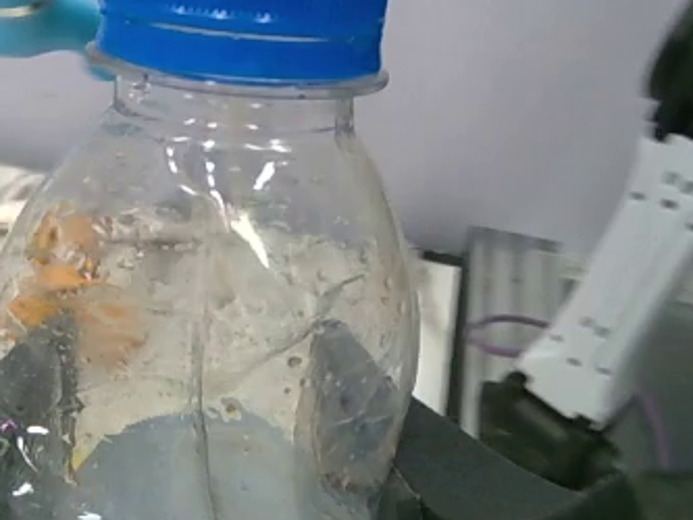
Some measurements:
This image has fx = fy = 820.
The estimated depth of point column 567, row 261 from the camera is 89 centimetres.
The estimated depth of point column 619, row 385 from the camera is 54 centimetres.
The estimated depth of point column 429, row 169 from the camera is 86 centimetres.
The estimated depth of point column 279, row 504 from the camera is 8 centimetres.
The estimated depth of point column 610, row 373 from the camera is 53 centimetres.
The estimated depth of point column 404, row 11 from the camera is 74 centimetres.
